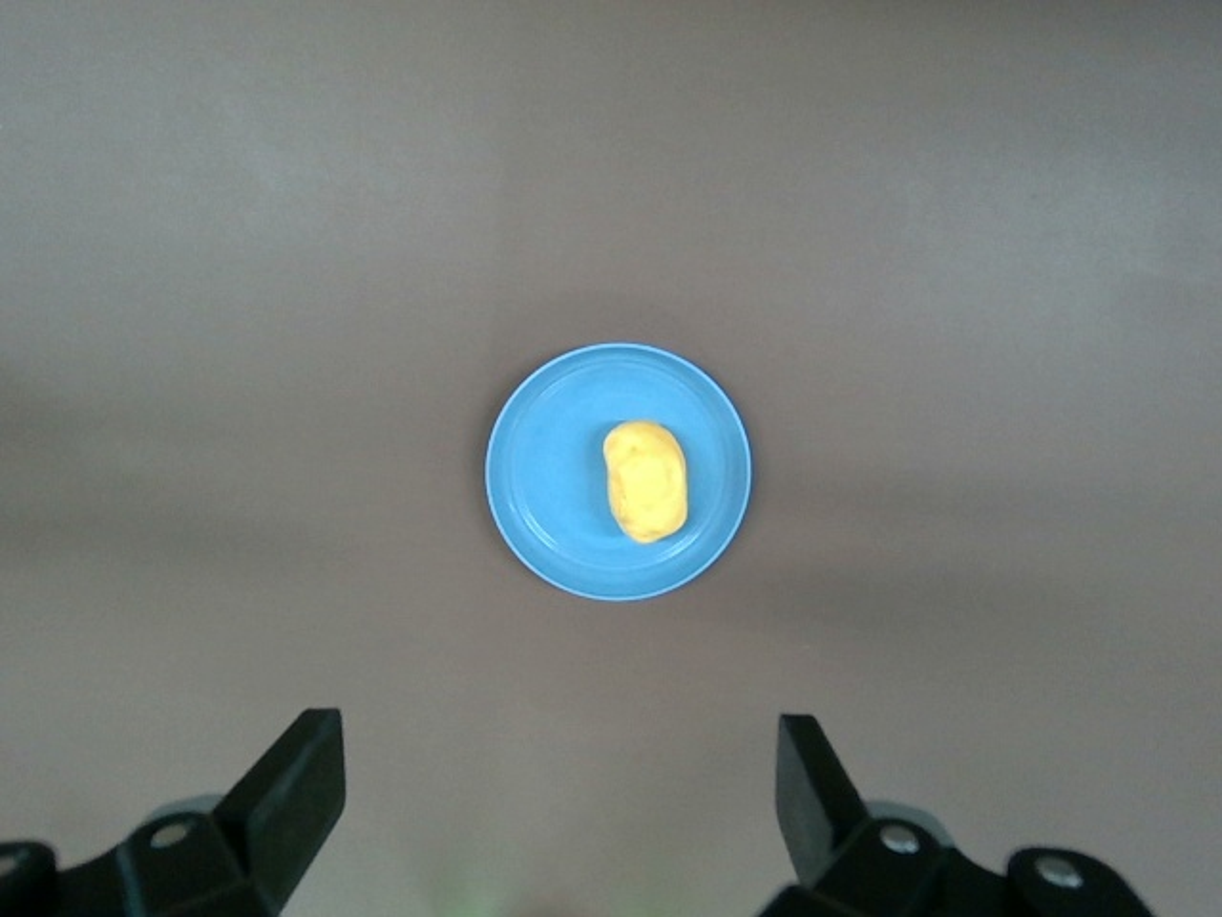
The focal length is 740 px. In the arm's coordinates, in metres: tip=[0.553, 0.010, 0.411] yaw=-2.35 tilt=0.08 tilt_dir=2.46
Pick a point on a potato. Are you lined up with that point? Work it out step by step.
Potato: pixel (646, 467)
Where the gripper would land: (591, 434)
Offset right in the image ~ 0.039 m
Offset up in the image ~ -0.019 m
Image right, in the arm's axes = (cos(yaw), sin(yaw)) = (cos(-2.35), sin(-2.35)) = (-0.703, -0.711)
Image up, in the arm's axes = (-sin(yaw), cos(yaw)) = (0.711, -0.703)
Move = offset right * image right + offset up * image up = 0.039 * (-0.703, -0.711) + (-0.019) * (0.711, -0.703) = (-0.041, -0.014) m
Goal = tip + move = (0.553, 0.010) + (-0.041, -0.014) = (0.512, -0.004) m
Distance to move = sqrt((-0.041)**2 + (-0.014)**2) = 0.043 m
Lined up (within 0.02 m)? 0.043 >= 0.02, so no
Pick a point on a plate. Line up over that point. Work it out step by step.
Plate: pixel (545, 469)
Where the gripper would land: (591, 434)
Offset right in the image ~ -0.036 m
Offset up in the image ~ -0.026 m
Image right, in the arm's axes = (cos(yaw), sin(yaw)) = (cos(-2.35), sin(-2.35)) = (-0.703, -0.711)
Image up, in the arm's axes = (-sin(yaw), cos(yaw)) = (0.711, -0.703)
Move = offset right * image right + offset up * image up = -0.036 * (-0.703, -0.711) + (-0.026) * (0.711, -0.703) = (0.007, 0.044) m
Goal = tip + move = (0.553, 0.010) + (0.007, 0.044) = (0.560, 0.054) m
Distance to move = sqrt(0.007**2 + 0.044**2) = 0.045 m
Lined up already (within 0.02 m)? 0.045 >= 0.02, so no
